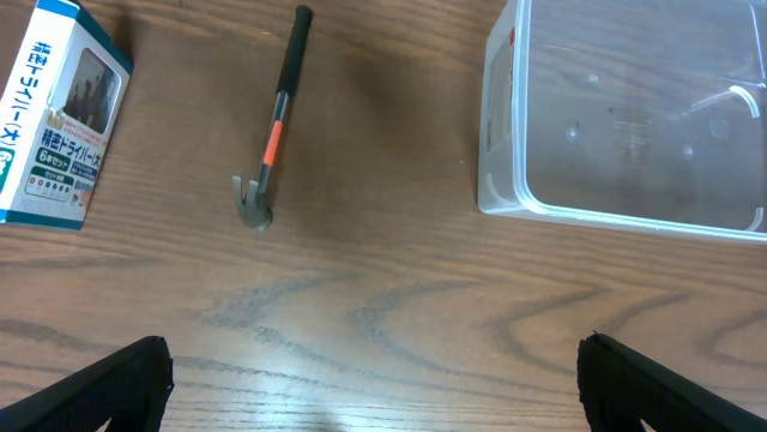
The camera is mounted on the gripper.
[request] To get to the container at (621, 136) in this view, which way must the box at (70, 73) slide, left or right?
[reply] Right.
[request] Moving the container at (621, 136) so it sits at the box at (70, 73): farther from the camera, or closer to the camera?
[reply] Closer.
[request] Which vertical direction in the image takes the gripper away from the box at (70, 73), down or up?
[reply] Down.
